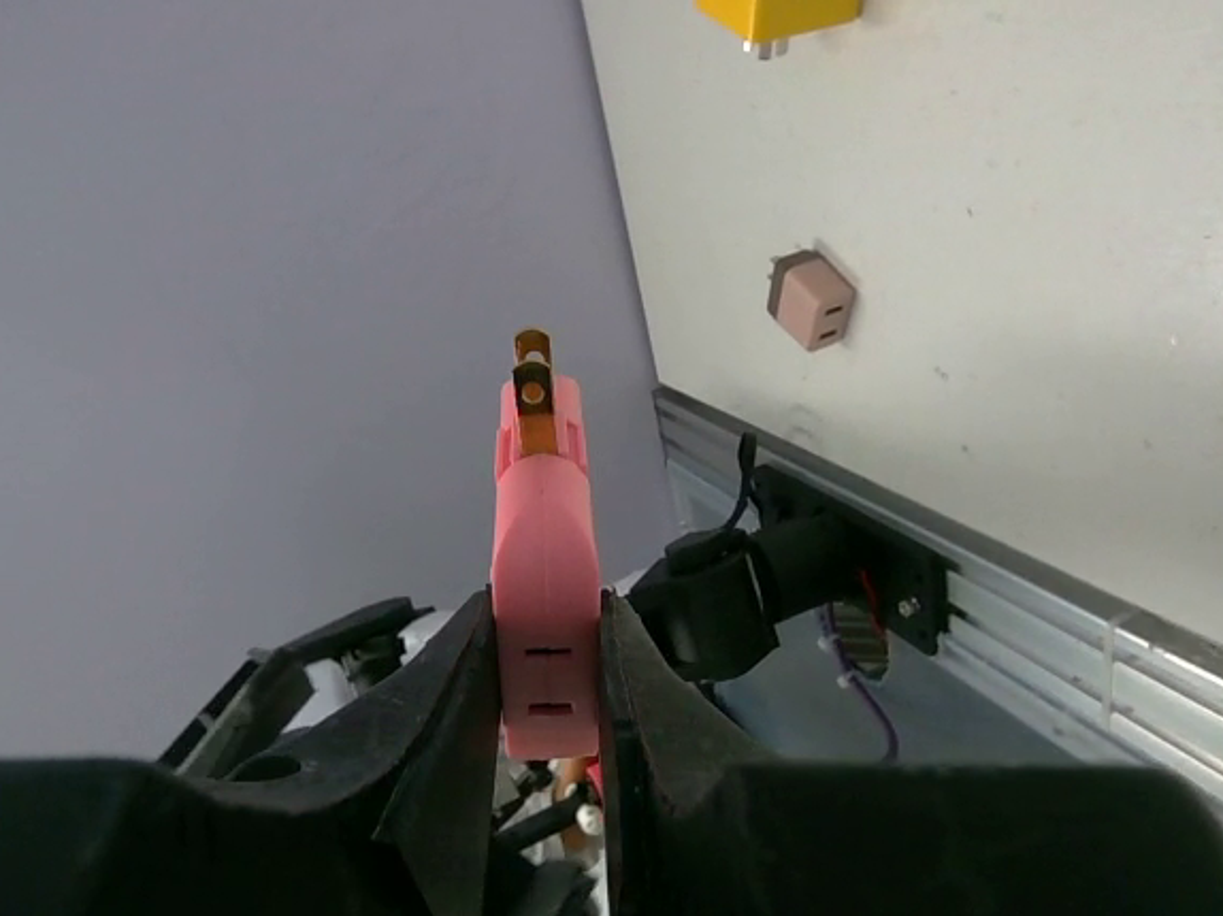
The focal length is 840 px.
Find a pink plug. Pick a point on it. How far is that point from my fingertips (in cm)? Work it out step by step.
Where the fingertips would meet: pixel (551, 611), depth ≈ 14.9 cm
Pink plug: pixel (548, 580), depth ≈ 12.8 cm
Forward = object depth - fingertip depth = 12.8 - 14.9 = -2.1 cm
Right of the fingertips ≈ 0.0 cm
Down from the fingertips ≈ -0.7 cm
Distance = sqrt(forward^2 + right^2 + down^2) = sqrt((-2.1)^2 + 0.0^2 + (-0.7)^2) = 2.2 cm
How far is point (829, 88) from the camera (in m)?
0.43
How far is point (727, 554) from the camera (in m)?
0.52
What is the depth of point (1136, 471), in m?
0.34
